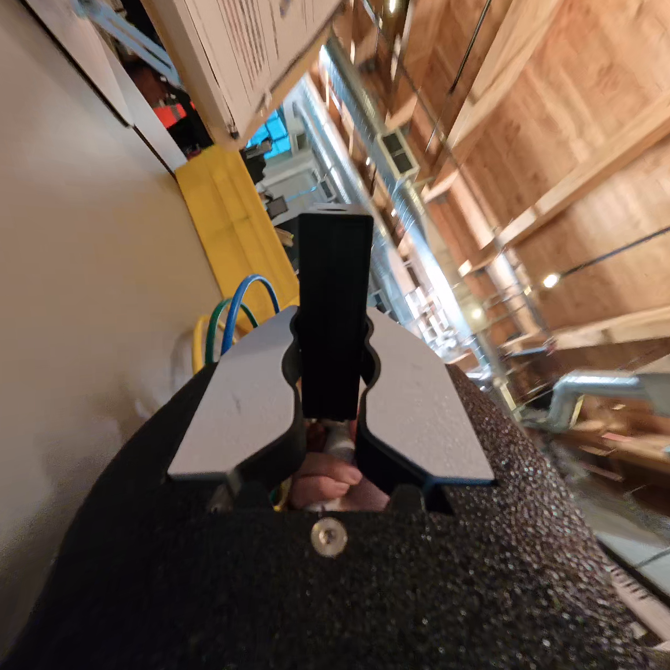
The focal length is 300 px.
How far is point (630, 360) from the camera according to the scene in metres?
2.919

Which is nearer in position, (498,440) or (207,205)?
(498,440)

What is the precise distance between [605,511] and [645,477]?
1.837 feet

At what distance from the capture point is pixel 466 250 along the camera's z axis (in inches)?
178.15

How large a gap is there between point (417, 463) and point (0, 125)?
233 mm

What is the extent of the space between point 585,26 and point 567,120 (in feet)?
1.890

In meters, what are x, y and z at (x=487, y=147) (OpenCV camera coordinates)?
(1.756, -2.169, 3.441)

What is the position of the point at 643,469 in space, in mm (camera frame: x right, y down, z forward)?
(3033, 1325, 2967)

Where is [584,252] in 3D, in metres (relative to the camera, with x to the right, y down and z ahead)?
(2.410, -0.802, 2.901)

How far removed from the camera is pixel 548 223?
3.130 meters

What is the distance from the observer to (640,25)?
74.10 inches

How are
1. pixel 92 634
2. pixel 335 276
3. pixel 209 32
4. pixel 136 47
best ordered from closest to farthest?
pixel 92 634 → pixel 335 276 → pixel 209 32 → pixel 136 47

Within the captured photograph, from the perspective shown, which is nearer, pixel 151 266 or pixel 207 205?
pixel 151 266

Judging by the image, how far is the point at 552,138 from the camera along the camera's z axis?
2.703 meters

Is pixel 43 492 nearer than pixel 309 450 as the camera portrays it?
Yes

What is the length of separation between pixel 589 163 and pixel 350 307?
9.772ft

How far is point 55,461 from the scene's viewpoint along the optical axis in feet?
0.317

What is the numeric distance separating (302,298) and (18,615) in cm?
11.1

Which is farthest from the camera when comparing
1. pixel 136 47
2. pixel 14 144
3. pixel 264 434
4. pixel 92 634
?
pixel 136 47

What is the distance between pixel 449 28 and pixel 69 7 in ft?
14.510

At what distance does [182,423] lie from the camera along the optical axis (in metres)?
0.072

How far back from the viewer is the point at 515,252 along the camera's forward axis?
12.264 ft

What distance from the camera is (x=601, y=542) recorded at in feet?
2.248
